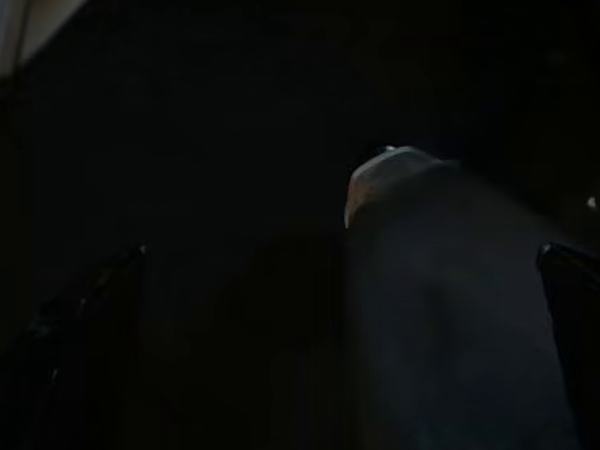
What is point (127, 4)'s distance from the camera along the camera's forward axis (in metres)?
0.59

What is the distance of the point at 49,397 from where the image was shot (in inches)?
2.99

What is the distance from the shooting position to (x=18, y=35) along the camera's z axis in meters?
0.54

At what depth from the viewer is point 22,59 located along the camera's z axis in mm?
578

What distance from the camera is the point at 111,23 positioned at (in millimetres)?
598

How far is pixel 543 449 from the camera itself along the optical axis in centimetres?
10.9

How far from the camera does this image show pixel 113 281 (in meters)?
0.10

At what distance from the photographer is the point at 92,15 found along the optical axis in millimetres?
596

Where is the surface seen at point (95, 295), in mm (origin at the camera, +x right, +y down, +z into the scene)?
(-29, 10, 94)

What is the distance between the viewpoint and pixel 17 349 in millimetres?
82

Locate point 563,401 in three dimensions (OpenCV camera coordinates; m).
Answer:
(0.045, 0.030, 0.115)

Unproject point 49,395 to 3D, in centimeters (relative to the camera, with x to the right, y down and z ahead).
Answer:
(-2.8, 1.9, 7.6)
